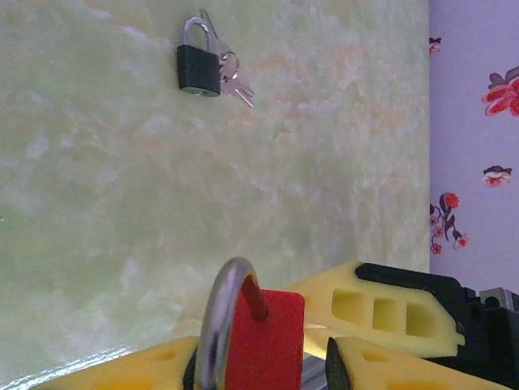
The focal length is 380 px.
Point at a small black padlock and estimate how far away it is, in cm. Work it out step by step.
Pixel: (198, 64)
Edges: (196, 16), (199, 94)
Span in pixels = √((199 - 196)² + (94 - 16)²) = 78 px
Real span ≈ 5.4 cm
Depth = focal length × real span / span in pixels = 380 × 5.4 / 78 = 26.3 cm
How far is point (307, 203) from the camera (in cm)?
37.4
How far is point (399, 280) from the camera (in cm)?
12.6
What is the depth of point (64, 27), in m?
0.199
